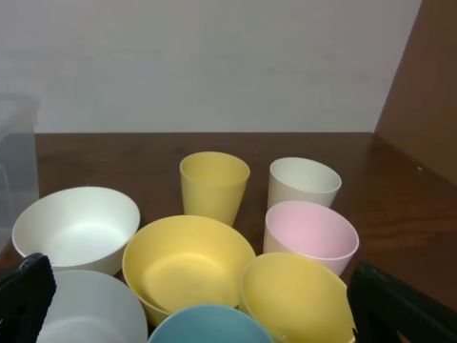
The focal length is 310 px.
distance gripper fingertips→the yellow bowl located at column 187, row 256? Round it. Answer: 25 centimetres
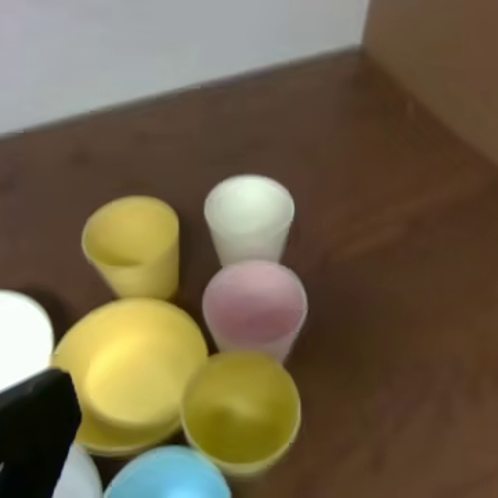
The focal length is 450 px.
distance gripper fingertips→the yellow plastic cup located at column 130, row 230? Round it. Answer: 34 centimetres
